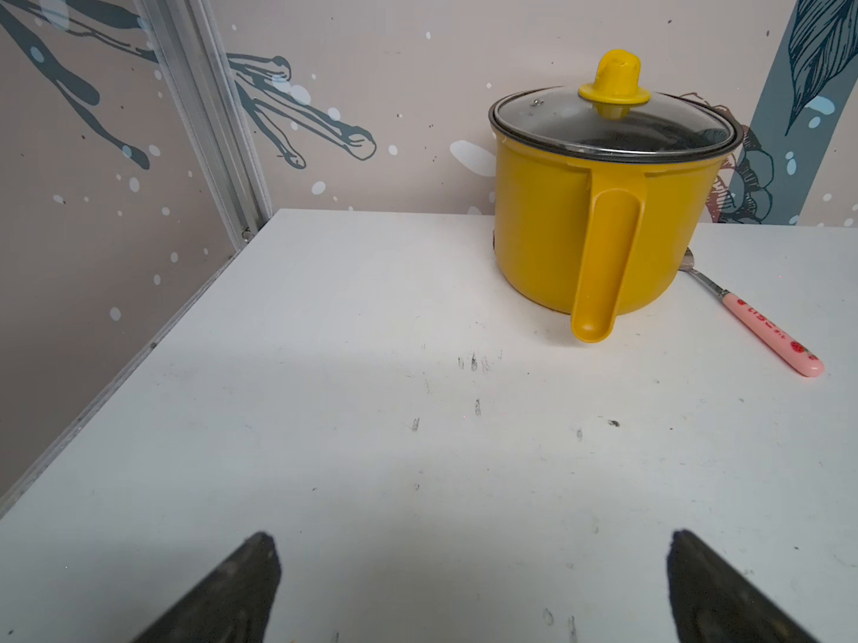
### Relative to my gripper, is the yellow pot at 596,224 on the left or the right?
Right.

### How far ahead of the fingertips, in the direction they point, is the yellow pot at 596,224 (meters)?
0.158 meters.

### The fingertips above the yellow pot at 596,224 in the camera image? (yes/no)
No.

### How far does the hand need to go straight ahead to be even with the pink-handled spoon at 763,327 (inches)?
7.7 inches.

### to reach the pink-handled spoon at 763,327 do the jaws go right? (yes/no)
Yes.

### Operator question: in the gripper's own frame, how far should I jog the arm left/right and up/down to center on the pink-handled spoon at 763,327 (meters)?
Right 0.217 meters, down 0.046 meters.

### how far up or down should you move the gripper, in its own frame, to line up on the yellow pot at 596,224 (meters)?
Up 0.035 meters.

